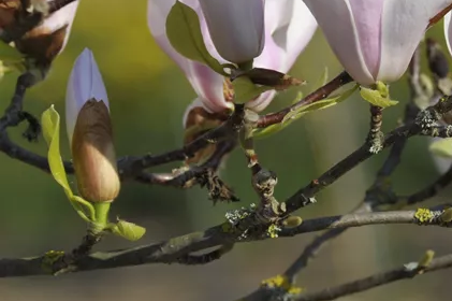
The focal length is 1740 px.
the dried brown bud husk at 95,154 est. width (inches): 0.6
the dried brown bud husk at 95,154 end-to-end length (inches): 1.5
